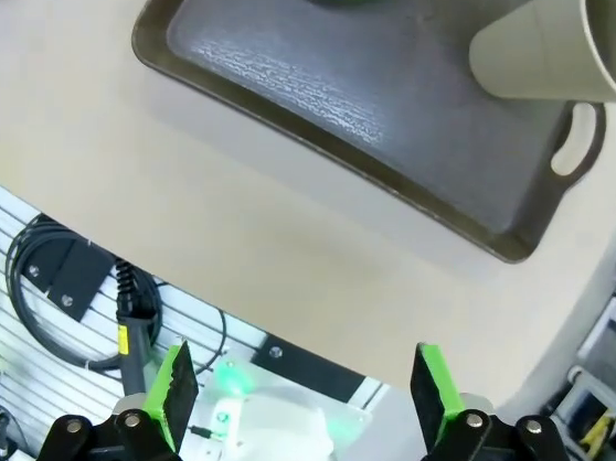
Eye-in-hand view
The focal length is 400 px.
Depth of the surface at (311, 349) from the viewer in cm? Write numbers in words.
thirty-six centimetres

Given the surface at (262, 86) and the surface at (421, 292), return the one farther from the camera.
the surface at (421, 292)

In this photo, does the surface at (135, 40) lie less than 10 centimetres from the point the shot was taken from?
nope

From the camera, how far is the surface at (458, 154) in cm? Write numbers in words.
thirty-three centimetres

